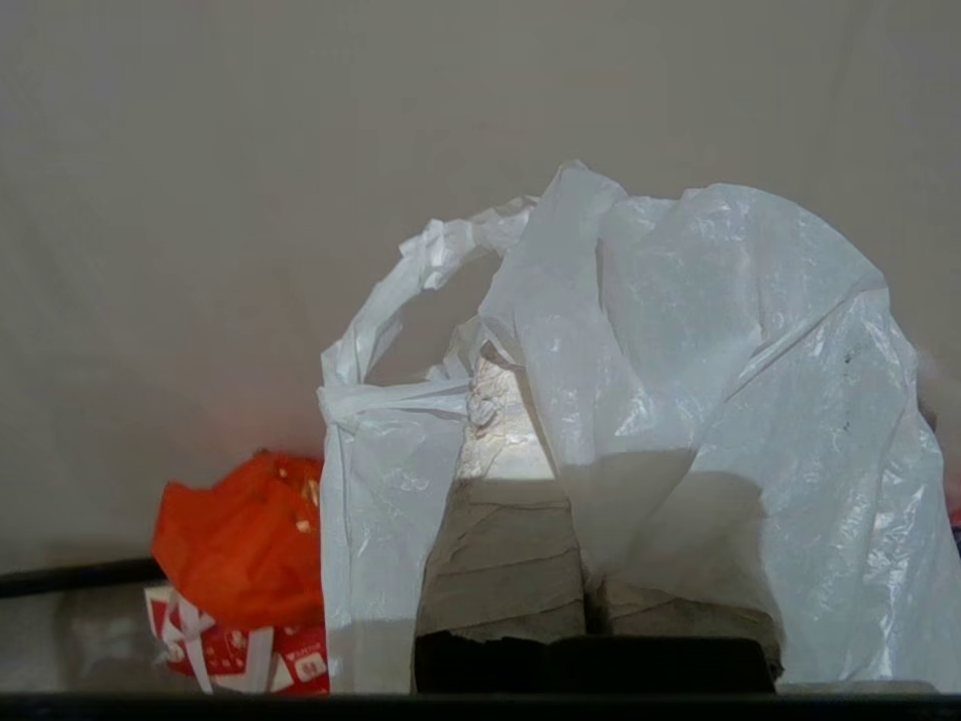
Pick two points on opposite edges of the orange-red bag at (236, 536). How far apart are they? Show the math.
Real size ≈ 17.5 cm
Opposite edges: (236, 468), (237, 627)
Apparent size = √((237 - 236)² + (627 - 468)²) = 159 px
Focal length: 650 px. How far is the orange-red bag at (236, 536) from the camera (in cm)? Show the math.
Depth = focal length × real size / apparent size = 650 × 17.5 / 159 = 71.5 cm
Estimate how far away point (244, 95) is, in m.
0.529
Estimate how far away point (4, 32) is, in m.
0.484
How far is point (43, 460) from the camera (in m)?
0.800
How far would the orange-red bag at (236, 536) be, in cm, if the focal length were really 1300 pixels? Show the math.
Depth = focal length × real size / apparent size = 1300 × 17.5 / 159 = 143.1 cm
